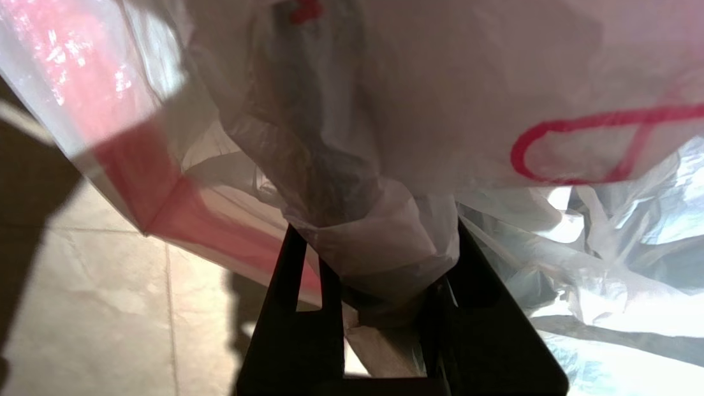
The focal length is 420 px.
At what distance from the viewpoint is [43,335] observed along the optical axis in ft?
1.45

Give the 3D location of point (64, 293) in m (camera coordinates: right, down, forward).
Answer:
(-0.302, 0.101, 0.417)

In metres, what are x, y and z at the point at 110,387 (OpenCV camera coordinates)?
(-0.302, 0.237, 0.496)

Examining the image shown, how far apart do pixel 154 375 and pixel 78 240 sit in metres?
0.21

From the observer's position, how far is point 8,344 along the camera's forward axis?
440mm

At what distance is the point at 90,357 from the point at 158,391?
97 millimetres

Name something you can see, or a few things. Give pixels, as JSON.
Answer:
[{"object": "film", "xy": [369, 249]}]

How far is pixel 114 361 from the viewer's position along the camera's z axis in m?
0.48

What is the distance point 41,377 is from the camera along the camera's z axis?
472 mm

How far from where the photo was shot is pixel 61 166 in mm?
350

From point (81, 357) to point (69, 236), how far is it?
0.18 meters

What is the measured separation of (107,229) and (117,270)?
50 mm

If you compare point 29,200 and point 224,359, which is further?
point 224,359

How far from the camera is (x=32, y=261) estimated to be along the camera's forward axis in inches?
15.42

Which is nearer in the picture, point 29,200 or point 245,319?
point 29,200

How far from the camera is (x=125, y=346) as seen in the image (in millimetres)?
468

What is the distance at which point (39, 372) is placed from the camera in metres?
0.47
